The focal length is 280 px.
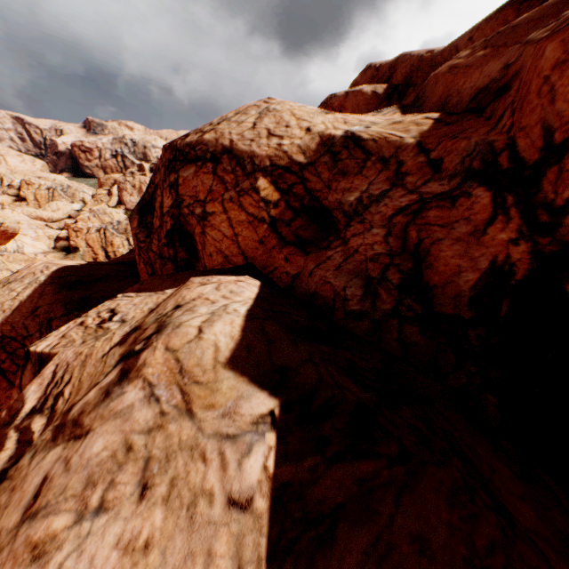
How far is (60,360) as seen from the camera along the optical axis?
730 cm

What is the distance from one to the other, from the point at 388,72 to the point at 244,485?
82.4ft

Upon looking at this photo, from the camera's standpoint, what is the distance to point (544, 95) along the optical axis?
5492mm

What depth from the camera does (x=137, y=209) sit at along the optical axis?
15453 millimetres

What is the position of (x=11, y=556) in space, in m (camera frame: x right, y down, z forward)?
(-3.61, 3.59, 3.76)

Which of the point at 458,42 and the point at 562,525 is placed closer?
the point at 562,525

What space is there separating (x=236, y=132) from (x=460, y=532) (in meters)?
11.8

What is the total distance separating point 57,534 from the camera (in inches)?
149

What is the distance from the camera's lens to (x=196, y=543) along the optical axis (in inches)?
139

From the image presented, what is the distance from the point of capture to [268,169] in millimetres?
9484

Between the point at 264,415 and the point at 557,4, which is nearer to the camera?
the point at 264,415

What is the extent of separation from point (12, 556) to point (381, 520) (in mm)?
4858

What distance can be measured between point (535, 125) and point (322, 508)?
7.85 metres

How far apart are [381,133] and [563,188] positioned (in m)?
5.20

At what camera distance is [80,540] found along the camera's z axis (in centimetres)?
372

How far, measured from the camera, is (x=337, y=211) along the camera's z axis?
919cm

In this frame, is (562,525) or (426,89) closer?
(562,525)

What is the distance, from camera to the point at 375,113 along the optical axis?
14195 millimetres

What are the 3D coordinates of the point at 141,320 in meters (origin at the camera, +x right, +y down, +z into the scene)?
(-4.21, 1.06, 8.39)

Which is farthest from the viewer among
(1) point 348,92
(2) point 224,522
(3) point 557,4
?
(1) point 348,92

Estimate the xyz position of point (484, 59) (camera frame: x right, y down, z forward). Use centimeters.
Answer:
(732, -823, 1039)

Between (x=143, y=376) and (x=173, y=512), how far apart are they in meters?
2.47

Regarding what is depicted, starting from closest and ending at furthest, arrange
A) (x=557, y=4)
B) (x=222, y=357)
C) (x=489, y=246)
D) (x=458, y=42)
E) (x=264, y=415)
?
(x=264, y=415) < (x=222, y=357) < (x=489, y=246) < (x=557, y=4) < (x=458, y=42)
